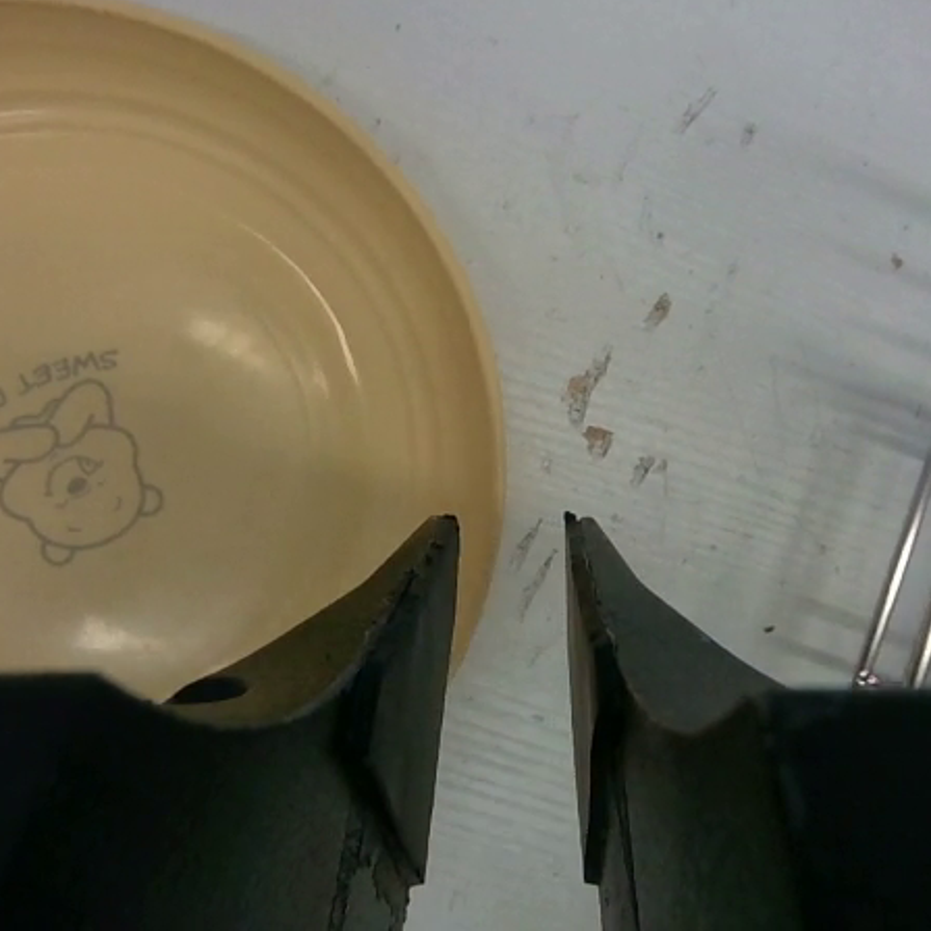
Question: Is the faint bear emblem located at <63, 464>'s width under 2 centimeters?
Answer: No.

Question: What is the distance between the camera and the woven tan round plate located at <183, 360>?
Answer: The camera is 19.4 centimeters from the woven tan round plate located at <183, 360>.

